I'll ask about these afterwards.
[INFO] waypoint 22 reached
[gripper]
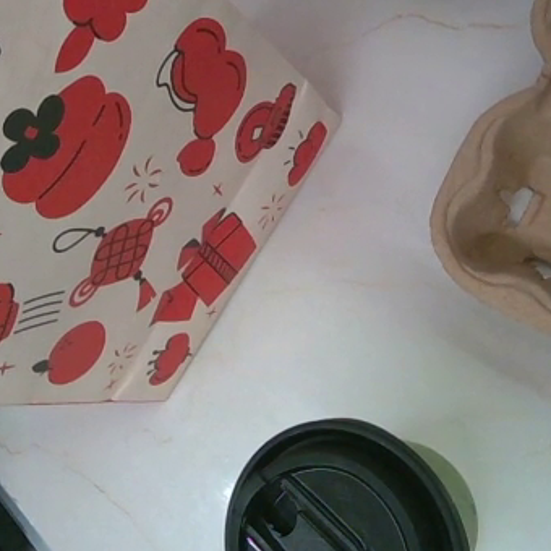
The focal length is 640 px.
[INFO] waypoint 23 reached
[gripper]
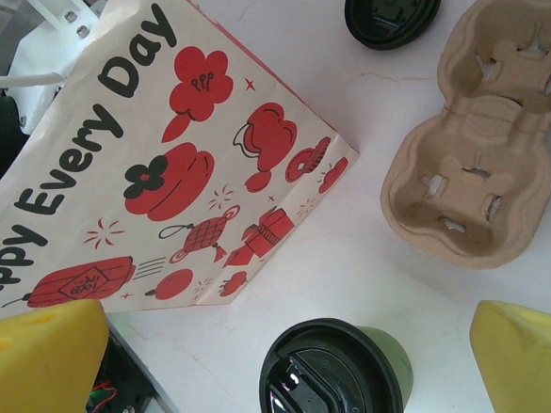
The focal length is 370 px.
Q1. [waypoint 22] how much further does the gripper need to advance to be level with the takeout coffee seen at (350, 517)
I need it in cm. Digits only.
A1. 7.4

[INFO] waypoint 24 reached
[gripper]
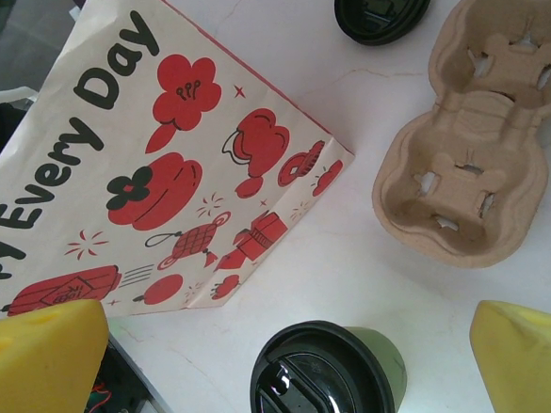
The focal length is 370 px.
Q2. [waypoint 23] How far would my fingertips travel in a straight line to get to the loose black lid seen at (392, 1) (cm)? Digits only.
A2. 36.2

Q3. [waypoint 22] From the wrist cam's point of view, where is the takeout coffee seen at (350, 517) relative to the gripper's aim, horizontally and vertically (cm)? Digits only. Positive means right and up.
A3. 3.7, -11.8

